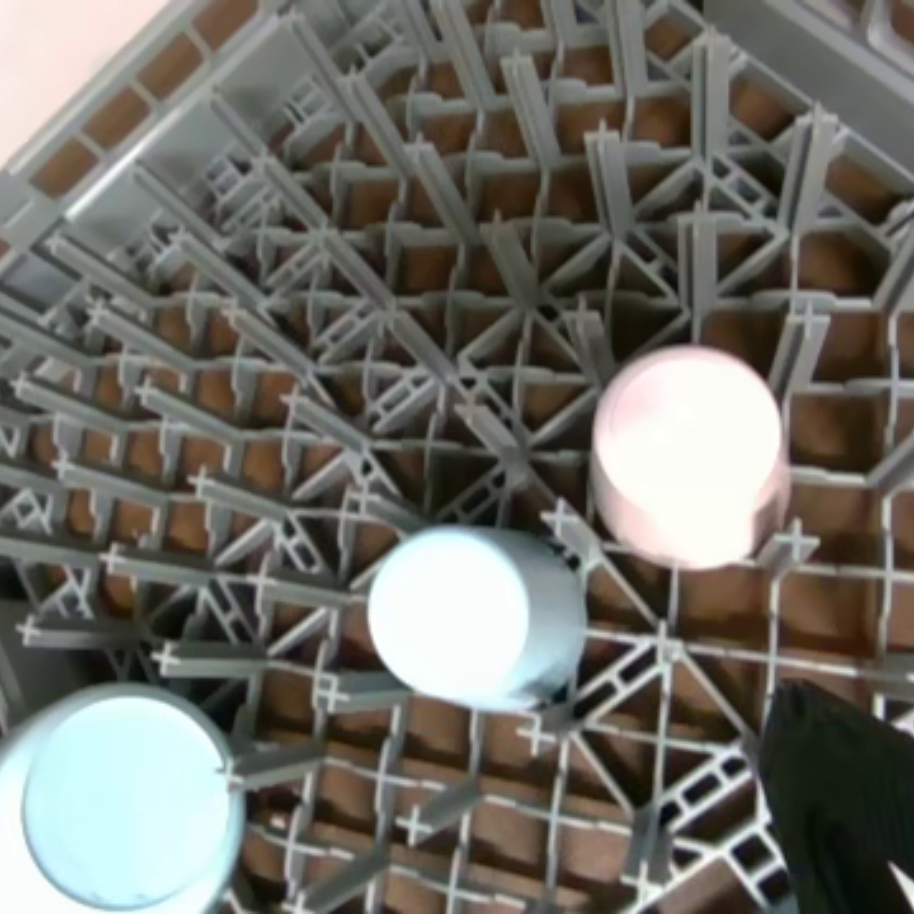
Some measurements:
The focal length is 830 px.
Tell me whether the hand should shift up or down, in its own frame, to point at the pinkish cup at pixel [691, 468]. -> down
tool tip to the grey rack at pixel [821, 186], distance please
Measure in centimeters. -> 33.1 cm
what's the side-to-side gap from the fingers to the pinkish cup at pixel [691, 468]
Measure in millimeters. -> right 102 mm
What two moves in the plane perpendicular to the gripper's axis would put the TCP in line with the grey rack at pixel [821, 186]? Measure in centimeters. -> right 18.2 cm / up 3.2 cm
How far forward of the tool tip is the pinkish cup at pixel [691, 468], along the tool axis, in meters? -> 0.164 m
